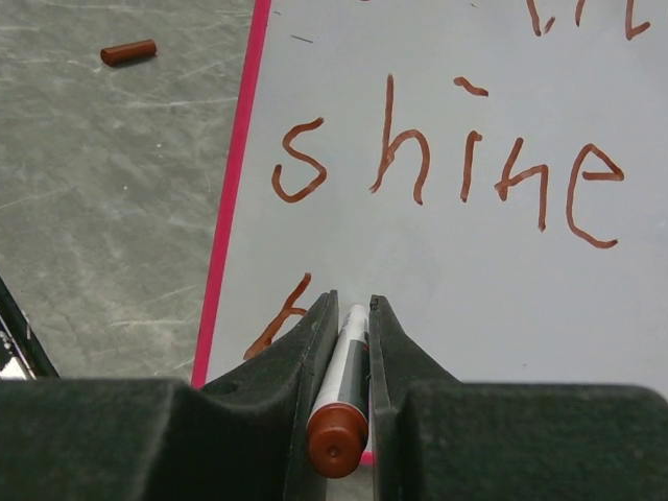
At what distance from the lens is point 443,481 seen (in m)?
0.030

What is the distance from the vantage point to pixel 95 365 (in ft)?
0.782

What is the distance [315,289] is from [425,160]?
0.073 m

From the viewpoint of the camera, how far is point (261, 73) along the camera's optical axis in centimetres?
18.2

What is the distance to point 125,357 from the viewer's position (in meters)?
0.243

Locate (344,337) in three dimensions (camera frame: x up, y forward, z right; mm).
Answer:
(-23, 122, 3)

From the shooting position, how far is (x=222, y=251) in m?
0.192

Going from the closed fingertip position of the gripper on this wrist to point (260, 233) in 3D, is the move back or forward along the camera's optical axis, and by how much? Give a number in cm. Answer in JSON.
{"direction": "forward", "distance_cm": 4.3}

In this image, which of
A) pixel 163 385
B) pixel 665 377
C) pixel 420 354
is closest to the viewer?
pixel 163 385

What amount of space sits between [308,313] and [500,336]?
0.119 meters

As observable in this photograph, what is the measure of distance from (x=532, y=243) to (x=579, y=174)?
0.124 ft

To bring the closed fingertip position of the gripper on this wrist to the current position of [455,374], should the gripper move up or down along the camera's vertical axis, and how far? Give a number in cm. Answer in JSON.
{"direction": "down", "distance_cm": 4.0}

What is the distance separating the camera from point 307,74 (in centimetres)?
18.3

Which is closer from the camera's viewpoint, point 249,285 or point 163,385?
point 163,385

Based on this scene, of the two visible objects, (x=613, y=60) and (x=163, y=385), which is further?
(x=613, y=60)

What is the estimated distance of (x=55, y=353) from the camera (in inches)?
9.38

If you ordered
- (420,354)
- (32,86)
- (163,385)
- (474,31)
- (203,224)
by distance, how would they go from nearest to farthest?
(163,385) < (420,354) < (474,31) < (203,224) < (32,86)

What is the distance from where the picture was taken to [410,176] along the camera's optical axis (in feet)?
0.634

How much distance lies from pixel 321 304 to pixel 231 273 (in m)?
0.071

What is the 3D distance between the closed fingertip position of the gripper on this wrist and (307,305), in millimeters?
53

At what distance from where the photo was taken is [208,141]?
344 millimetres

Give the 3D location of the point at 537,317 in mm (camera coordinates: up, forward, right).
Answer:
(-32, 207, 96)

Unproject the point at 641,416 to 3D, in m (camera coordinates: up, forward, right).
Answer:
(-0.012, 0.031, 0.022)

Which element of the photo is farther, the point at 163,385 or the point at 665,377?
the point at 665,377

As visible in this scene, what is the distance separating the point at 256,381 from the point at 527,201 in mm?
162

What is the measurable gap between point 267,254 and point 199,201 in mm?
135

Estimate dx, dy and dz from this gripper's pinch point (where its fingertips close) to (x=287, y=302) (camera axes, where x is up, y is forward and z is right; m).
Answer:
(-0.004, 0.049, -0.026)
